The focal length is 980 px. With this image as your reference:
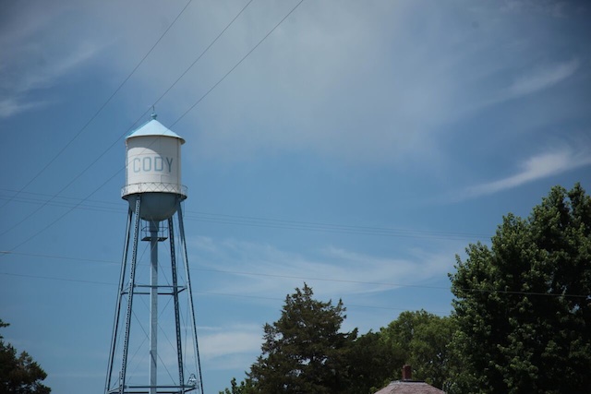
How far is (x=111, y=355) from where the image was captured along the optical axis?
182 feet

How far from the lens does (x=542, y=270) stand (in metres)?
47.7

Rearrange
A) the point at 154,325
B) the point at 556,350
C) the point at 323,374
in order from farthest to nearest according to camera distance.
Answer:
the point at 323,374
the point at 154,325
the point at 556,350

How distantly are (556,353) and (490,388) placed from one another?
3.87 meters

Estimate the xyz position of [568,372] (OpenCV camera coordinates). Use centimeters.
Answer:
(1290, 830, 4634)

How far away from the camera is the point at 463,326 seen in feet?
160

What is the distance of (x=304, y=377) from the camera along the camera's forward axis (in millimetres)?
67438

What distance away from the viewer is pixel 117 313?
56.0 metres

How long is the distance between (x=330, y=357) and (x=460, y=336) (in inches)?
816

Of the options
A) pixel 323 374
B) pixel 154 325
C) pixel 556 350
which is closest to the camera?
pixel 556 350

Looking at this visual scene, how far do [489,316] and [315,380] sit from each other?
22.7 meters

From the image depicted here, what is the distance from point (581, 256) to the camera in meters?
47.7

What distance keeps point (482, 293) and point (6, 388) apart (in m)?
32.4

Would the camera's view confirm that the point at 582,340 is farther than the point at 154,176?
No

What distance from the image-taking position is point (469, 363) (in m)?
49.1

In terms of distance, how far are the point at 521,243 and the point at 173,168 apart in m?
20.8

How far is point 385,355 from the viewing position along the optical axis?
7219 cm

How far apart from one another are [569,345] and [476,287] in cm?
514

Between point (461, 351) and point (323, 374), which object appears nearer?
point (461, 351)

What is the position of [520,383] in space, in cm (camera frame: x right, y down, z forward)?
(1058, 877, 4609)

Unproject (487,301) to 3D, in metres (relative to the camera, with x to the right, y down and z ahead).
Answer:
(9.39, 5.11, 48.00)

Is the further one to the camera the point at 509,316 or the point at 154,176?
the point at 154,176

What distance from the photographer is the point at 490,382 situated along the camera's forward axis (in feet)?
158
